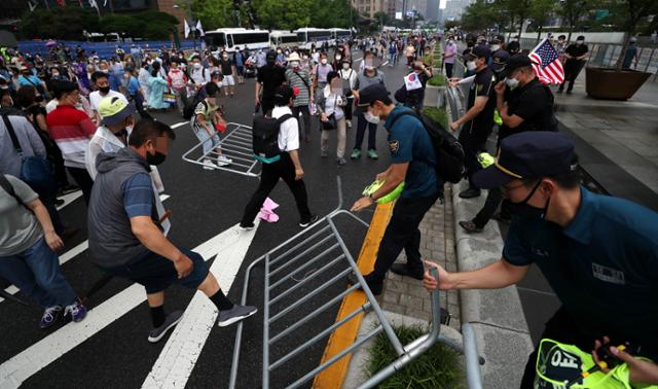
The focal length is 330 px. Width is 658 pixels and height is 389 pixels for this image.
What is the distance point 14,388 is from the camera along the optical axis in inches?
106

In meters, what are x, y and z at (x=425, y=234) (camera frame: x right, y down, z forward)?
(1.35, 0.56, 4.59)

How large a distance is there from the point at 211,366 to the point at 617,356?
2779 millimetres

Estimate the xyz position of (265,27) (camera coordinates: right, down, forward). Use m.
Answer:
(-10.12, -26.73, 52.28)

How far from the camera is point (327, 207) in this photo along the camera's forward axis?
5418mm

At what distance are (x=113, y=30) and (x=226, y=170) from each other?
159ft

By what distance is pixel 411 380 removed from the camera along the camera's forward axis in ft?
7.68

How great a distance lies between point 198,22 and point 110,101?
74.4ft

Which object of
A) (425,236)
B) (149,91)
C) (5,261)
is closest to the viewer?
(5,261)

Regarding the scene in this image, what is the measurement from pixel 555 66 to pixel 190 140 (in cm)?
846

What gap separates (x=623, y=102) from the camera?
11680 millimetres

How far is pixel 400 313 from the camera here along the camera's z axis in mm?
3234

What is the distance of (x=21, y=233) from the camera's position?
9.16 ft

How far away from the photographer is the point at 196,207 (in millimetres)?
5539

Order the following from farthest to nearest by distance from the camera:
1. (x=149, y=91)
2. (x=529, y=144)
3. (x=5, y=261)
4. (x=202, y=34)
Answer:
1. (x=202, y=34)
2. (x=149, y=91)
3. (x=5, y=261)
4. (x=529, y=144)

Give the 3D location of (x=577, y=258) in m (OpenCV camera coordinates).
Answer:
(1.08, 0.28, 1.42)

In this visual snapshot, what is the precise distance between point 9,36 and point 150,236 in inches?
1966

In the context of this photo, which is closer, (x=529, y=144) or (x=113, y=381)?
(x=529, y=144)

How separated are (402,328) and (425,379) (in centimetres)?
50

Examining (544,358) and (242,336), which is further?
(242,336)

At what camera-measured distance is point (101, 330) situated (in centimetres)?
320

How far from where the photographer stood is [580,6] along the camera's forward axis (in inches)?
644

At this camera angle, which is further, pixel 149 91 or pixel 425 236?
pixel 149 91
